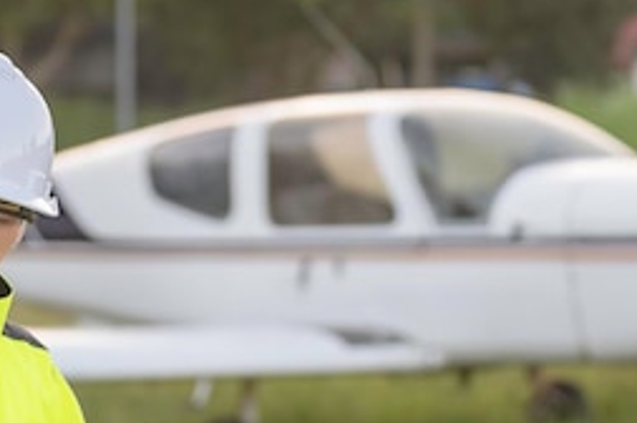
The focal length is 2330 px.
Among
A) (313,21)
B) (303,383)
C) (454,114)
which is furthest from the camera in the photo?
(313,21)

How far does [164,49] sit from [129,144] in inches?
1752

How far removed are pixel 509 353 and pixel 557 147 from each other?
96 centimetres

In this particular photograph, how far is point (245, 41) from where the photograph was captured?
171 feet

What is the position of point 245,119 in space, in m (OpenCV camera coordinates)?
(-0.34, -0.43, 10.80)

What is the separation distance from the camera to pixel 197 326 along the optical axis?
36.2 feet

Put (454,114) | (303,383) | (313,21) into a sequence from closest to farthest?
1. (454,114)
2. (303,383)
3. (313,21)

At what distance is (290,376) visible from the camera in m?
10.2

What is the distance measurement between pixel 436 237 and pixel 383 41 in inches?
1674

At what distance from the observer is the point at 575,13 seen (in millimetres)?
52912

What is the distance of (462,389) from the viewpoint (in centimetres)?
1256

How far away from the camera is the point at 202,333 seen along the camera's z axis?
10485mm

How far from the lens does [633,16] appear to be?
53066 mm

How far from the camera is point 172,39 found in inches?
2094

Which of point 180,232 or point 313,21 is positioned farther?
point 313,21

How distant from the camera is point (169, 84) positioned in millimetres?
59203

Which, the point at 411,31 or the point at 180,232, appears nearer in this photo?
the point at 180,232

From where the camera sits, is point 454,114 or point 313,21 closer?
point 454,114

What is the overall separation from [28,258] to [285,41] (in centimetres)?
4117

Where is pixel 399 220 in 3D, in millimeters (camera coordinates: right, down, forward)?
(362, 40, 10487)

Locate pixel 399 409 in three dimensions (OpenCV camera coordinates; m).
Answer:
(0.42, 1.03, 12.12)

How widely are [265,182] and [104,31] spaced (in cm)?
5129

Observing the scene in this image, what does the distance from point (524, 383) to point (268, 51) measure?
40.5 metres
